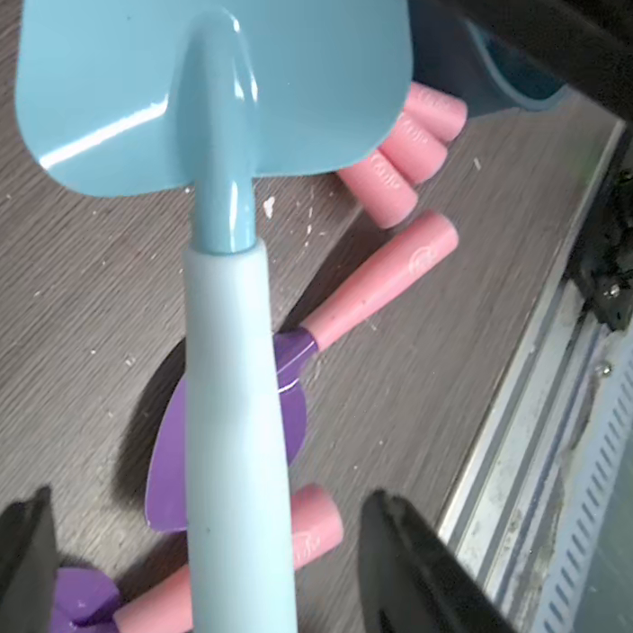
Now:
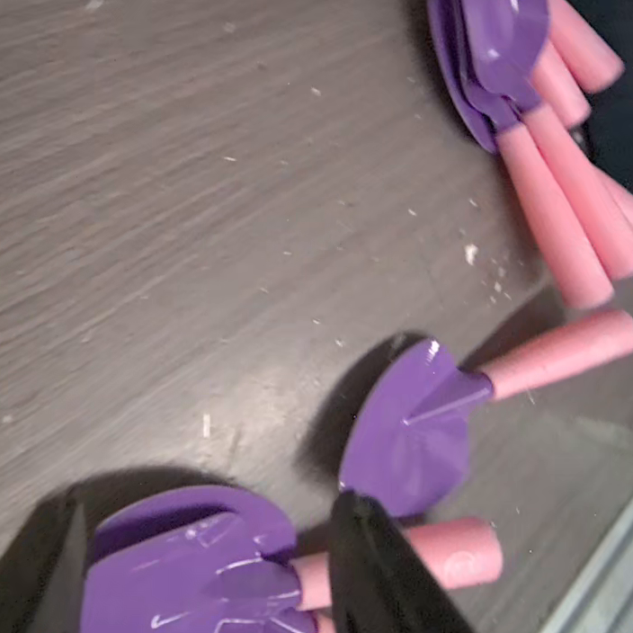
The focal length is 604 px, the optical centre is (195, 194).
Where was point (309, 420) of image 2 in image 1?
[112, 455]
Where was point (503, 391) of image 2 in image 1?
[325, 341]
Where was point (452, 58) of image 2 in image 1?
hidden
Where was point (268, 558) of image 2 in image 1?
[85, 624]
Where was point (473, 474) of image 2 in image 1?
[320, 429]
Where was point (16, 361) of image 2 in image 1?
out of view
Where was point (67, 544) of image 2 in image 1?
on the gripper
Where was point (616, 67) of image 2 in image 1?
out of view
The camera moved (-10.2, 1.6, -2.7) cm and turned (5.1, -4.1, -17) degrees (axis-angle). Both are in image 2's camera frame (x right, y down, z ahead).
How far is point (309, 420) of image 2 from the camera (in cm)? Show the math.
Match in image 1: (112, 455)
Lens distortion: small, but non-square pixels can throw off triangulation
Estimated depth ≈ 27.2 cm
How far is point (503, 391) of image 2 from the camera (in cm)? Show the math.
Match in image 1: (325, 341)
Lens distortion: small, but non-square pixels can throw off triangulation
Estimated depth ≈ 31.6 cm
